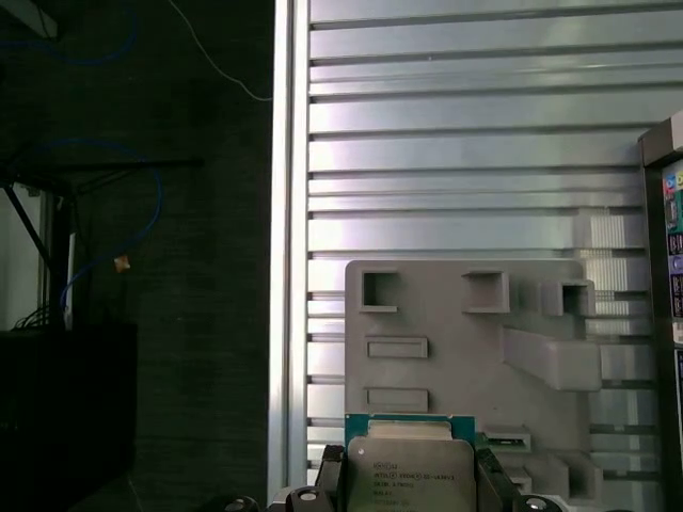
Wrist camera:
What is the true 3D distance from the cpu seen at (x=408, y=467) to the gray fixture plate seen at (x=470, y=341) (centimeters)? Reply in plain English.

I'd say 26.3 cm.

Next, the distance between the point at (x=177, y=202) and the point at (x=495, y=301). Report lengths in centimeters. Reply in plain English.

Close to 122.5 cm.

distance the point at (x=179, y=243) and the point at (x=176, y=446)
Report lengths in centimeters. Reply in plain English.

It's about 64.5 cm.

camera to the gray fixture plate seen at (x=470, y=341) distance pls
Report lengths in centimeters. Reply in plain English.

39.2 cm, roughly.

Give the depth of the cpu seen at (x=408, y=467) relative to the camera. Report lengths in centimeters. Reply in plain English.

Roughly 14.7 cm.

distance from camera to the point at (x=176, y=446) (centimeters)? Reply in plain English.

It's about 132.9 cm away.

Please tell me the depth of the point at (x=515, y=152) as seen from the camera. Report lengths in centimeters. Reply in plain English.

Depth: 41.3 cm.

Find the distance between the point at (x=177, y=202) and the camera. Report lengths in centimeters. Reply in plain English.

137.5 cm or so.

